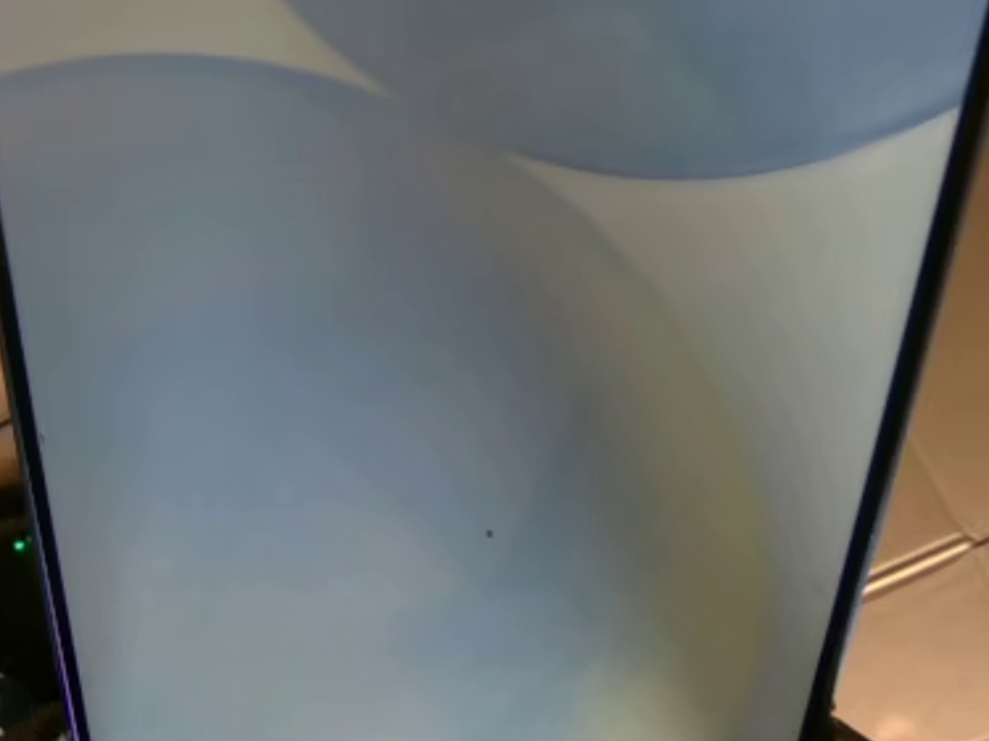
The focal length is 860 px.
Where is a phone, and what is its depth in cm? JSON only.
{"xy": [465, 243], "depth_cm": 6.9}
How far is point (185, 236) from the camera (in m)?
0.070
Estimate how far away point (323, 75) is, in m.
0.065
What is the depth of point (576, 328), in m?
0.072
